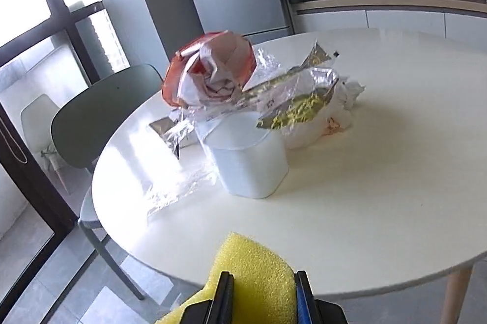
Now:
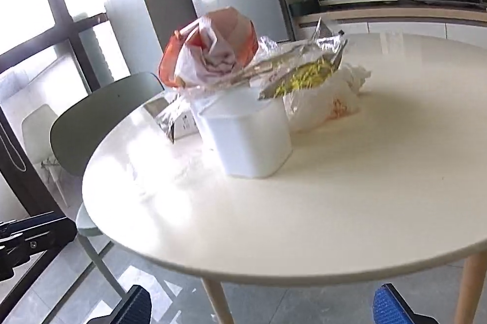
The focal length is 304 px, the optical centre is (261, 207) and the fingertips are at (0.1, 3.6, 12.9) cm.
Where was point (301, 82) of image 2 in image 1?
[295, 116]
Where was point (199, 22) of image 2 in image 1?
[200, 49]
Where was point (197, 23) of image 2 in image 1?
[197, 49]
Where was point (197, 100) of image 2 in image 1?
[200, 123]
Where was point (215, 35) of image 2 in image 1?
[216, 63]
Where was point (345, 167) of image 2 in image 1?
[336, 191]
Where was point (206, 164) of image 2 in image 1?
[210, 180]
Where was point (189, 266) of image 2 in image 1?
[199, 283]
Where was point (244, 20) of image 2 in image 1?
[242, 42]
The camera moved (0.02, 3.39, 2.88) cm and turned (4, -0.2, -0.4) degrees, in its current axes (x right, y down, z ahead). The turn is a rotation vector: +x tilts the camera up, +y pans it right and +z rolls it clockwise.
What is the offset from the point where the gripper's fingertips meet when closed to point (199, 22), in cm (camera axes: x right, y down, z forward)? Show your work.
Match in image 1: (200, 49)
Lens distortion: too large to triangulate
Depth ≈ 22.4 cm
Right of the camera ≈ -5.4 cm
Down from the camera ≈ -16.0 cm
Offset = (right, down, depth) − fingertips = (-5.4, -16.0, 22.4) − (0.1, 3.6, 12.9) = (-5.5, -19.6, 9.5) cm
Is that point where the fingertips would close? no
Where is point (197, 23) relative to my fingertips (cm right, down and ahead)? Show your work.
Match in image 1: (197, 49)
Lens distortion: too large to triangulate
Depth ≈ 23.5 cm
Right of the camera ≈ -5.8 cm
Down from the camera ≈ -16.7 cm
Offset = (right, down, depth) − fingertips = (-5.8, -16.7, 23.5) − (0.1, 3.6, 12.9) = (-5.9, -20.3, 10.6) cm
Is that point where the fingertips would close? no
